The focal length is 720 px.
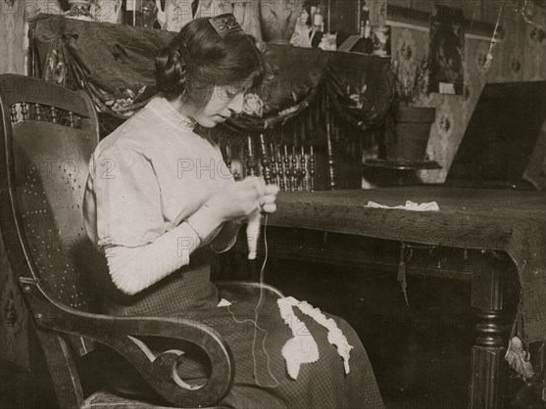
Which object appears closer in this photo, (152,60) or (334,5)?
(152,60)

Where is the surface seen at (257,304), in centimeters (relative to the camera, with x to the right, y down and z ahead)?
(-4, 26, 184)

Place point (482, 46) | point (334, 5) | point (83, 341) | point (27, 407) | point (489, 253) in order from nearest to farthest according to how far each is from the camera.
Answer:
point (83, 341) → point (489, 253) → point (27, 407) → point (334, 5) → point (482, 46)

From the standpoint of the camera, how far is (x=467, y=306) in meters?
3.84

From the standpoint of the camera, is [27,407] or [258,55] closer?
[258,55]

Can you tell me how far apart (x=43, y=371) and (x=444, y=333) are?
211 centimetres

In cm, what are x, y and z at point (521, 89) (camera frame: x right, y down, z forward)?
(193, -90, 562)

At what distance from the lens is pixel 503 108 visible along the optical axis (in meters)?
5.62

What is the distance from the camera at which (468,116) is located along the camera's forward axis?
5.89 meters

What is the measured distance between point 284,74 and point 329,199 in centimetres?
116

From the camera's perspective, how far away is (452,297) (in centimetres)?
389

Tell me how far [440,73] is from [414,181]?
95 cm

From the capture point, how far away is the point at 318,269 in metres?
3.72

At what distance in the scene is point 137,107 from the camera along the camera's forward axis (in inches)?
129

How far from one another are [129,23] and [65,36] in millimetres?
558

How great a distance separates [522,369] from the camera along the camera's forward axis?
227cm

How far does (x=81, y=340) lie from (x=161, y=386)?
30cm

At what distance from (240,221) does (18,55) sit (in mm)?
1964

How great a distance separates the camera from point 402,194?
358 cm

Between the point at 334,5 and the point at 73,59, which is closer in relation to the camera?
the point at 73,59

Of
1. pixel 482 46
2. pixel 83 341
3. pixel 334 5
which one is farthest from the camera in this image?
pixel 482 46

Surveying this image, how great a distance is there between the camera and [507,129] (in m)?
5.49

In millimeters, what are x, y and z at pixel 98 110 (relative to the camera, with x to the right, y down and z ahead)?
(-759, -411, 3137)
